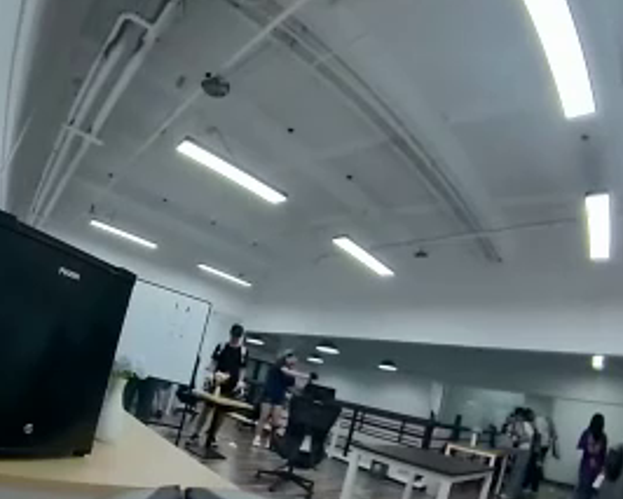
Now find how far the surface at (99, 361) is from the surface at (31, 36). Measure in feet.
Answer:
about 6 feet
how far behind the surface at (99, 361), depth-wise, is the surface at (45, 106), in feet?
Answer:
about 8 feet
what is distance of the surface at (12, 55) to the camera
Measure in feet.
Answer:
about 4 feet
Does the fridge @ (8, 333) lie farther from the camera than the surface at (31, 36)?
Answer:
no
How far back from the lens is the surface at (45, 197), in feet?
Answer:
about 13 feet
